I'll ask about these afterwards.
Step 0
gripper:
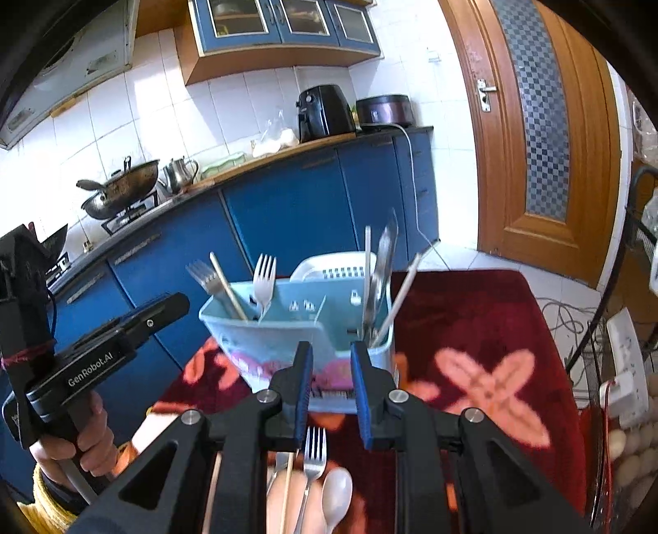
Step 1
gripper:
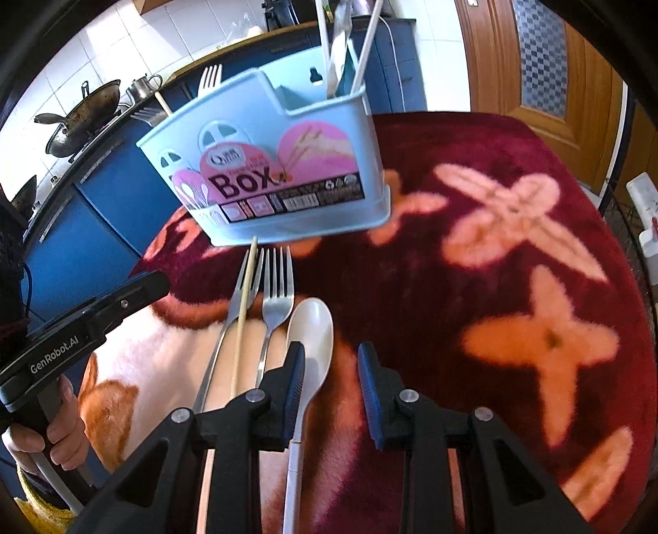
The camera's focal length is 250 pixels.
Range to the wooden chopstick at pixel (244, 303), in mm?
173

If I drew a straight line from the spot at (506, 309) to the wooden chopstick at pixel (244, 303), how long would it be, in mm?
171

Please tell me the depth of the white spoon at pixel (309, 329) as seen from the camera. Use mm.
142

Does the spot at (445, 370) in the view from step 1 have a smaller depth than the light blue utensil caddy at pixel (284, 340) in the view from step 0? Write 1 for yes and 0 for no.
1

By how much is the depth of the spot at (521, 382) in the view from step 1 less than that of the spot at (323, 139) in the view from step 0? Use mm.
716

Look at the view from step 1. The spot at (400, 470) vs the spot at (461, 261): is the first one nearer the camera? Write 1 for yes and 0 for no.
1

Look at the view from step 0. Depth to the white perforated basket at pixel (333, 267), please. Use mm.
395

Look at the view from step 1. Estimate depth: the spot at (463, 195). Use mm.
186

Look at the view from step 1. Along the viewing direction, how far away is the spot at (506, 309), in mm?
118

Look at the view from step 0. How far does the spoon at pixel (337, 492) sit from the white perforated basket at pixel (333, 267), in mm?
311

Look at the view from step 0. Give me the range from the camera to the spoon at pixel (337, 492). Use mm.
171

